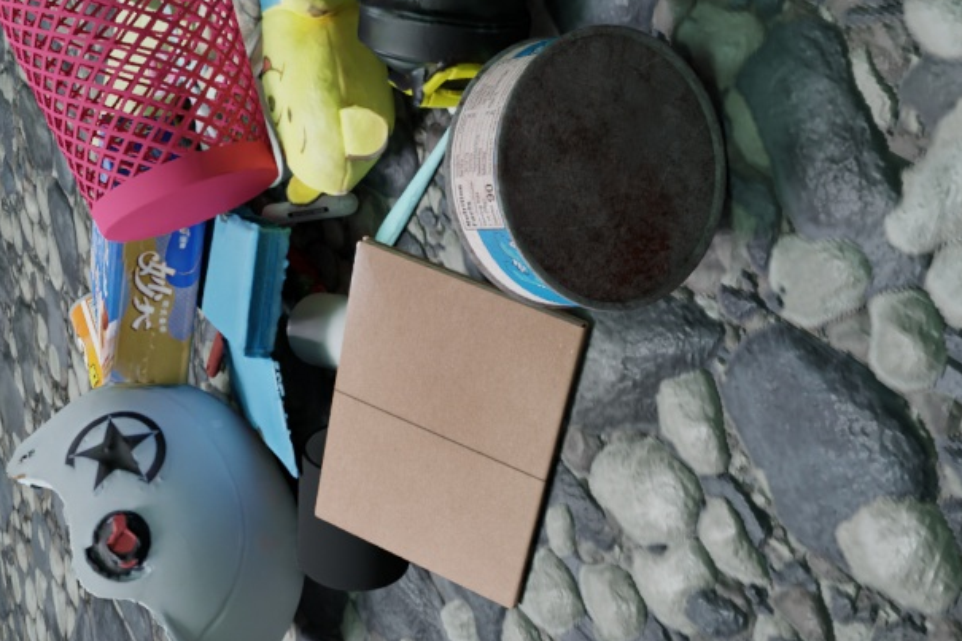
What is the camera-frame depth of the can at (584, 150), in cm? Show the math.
Edges: (588, 27), (588, 309)
True size parallel to the image plane ≈ 13.1 cm
Size in the image = 309 - 27 = 282 px
Focal length ≈ 1460 px
Distance from the camera = focal length * true size / size in the image = 1460 * 13.1 / 282 = 67.8 cm
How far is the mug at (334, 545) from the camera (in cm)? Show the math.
Edges: (309, 436), (399, 580)
True size parallel to the image plane ≈ 11.7 cm
Size in the image = sqrt((399 - 309)^2 + (580 - 436)^2) = 170 px
Distance from the camera = focal length * true size / size in the image = 1460 * 11.7 / 170 = 100.5 cm
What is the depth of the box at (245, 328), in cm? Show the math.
Edges: (281, 227), (290, 476)
True size parallel to the image plane ≈ 18.2 cm
Size in the image = sqrt((290 - 281)^2 + (476 - 227)^2) = 249 px
Distance from the camera = focal length * true size / size in the image = 1460 * 18.2 / 249 = 106.7 cm
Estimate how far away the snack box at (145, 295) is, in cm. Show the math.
Edges: (145, 238), (145, 384)
True size parallel to the image plane ≈ 11.8 cm
Size in the image = 384 - 238 = 146 px
Distance from the camera = focal length * true size / size in the image = 1460 * 11.8 / 146 = 118.0 cm
